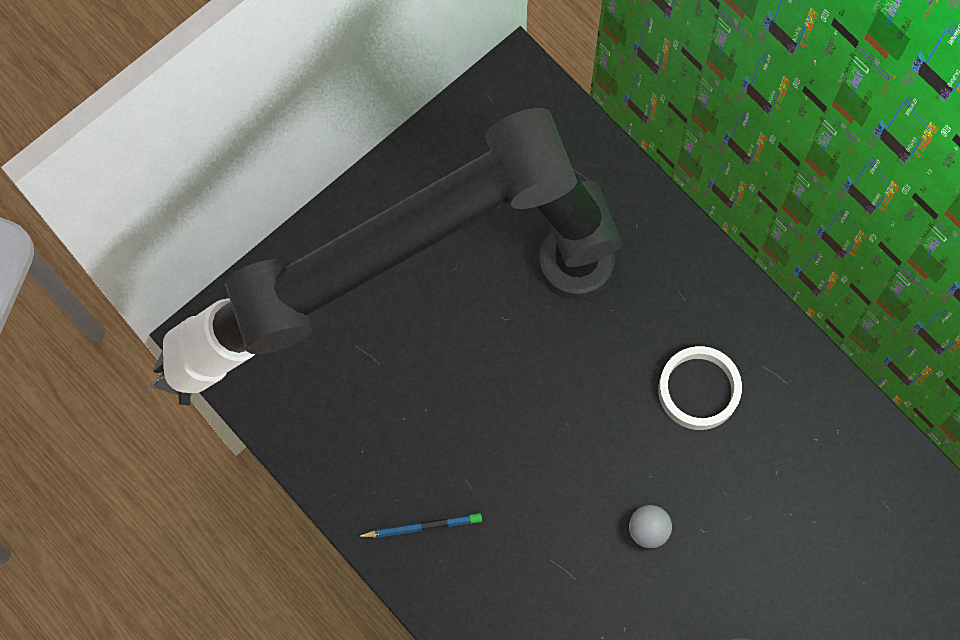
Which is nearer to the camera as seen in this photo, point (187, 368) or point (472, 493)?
point (187, 368)

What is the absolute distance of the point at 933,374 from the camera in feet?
7.40

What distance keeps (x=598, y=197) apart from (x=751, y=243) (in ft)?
2.35

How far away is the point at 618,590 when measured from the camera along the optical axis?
1.87 metres

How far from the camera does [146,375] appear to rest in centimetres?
268.1

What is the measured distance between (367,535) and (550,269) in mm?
370

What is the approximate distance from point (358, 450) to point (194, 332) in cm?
30.4

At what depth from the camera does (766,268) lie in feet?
8.18

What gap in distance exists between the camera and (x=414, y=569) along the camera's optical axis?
1876 mm

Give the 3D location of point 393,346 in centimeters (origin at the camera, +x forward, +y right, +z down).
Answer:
(194.5, -10.1, 3.1)

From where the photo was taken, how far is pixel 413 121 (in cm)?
202.0

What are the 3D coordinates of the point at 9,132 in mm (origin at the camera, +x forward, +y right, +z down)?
(2796, -790, -315)

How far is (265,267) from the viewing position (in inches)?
63.48

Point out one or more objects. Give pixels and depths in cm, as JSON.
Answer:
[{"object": "ball", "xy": [650, 526], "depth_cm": 183.8}]

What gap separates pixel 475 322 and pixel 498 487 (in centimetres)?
19.7

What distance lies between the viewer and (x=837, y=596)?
186.2 centimetres

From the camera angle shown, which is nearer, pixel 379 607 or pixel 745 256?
pixel 745 256
